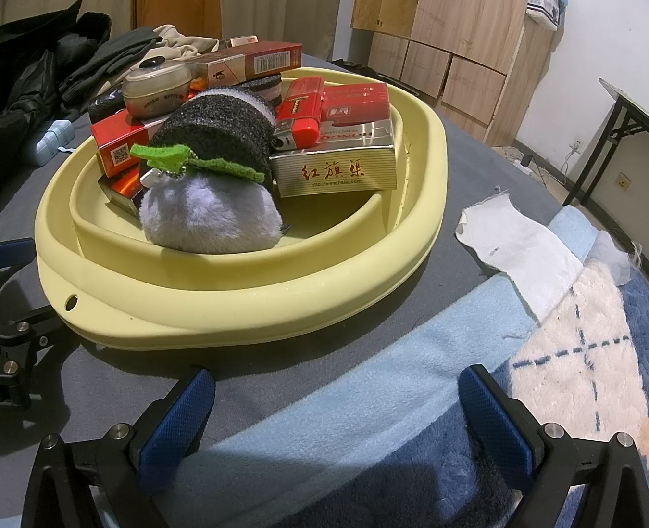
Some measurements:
Query: the depth at the spot at x=461, y=109? Tell me briefly.
Result: 145.5 centimeters or so.
Query: Range to the spot at x=175, y=457? Tell me briefly.
Result: It's about 7.0 centimeters away.
Query: Please give distance of the spot at x=175, y=457 from the spot at x=496, y=109. Tell me briefly.
Result: Somewhere around 180.6 centimeters.
Query: Taking depth into account, what's the distance between the spot at x=462, y=232 and the spot at x=498, y=330? Tell me briefly.
Result: Best guess: 7.1 centimeters.
Query: Does the spot at x=496, y=109 appear closer to the camera than the spot at x=462, y=232 in this picture?
Result: no
